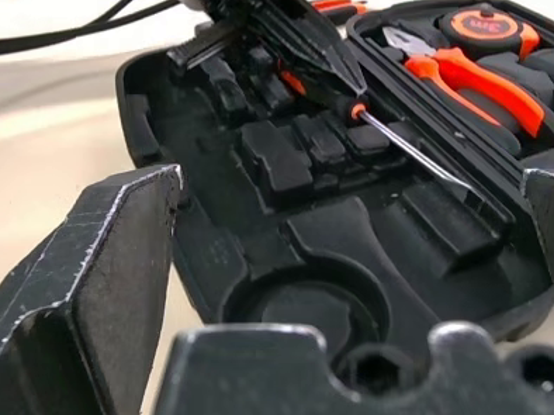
Measured from the camera, point <130, 96> is 289 mm away.
The depth of point <235, 168> is 278 mm.
In terms of distance to the camera, between point <290, 111> and point <125, 370> the larger belongs to point <290, 111>.
In the real scene, point <290, 111> and point <235, 168> are separated by 55 mm, point to point.
The 3D distance between point <38, 350> and point <266, 398> comes to 29 mm.
